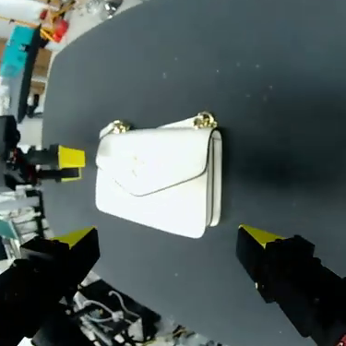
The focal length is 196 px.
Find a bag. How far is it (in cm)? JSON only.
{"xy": [158, 179], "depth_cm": 24.6}
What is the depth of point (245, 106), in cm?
23.6
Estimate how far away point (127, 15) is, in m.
0.361
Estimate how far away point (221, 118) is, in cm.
25.5
